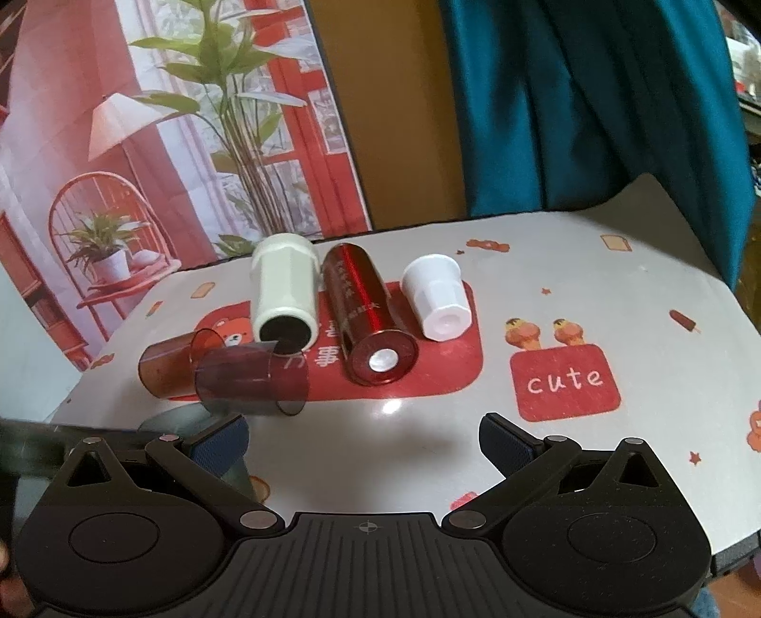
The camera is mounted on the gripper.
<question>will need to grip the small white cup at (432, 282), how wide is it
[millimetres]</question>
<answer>53 mm.</answer>
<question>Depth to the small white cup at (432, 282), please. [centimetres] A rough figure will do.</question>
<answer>33 cm.</answer>
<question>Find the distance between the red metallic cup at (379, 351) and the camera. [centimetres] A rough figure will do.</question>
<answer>30 cm.</answer>
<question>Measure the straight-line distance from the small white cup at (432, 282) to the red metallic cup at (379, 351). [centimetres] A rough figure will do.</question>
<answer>9 cm.</answer>
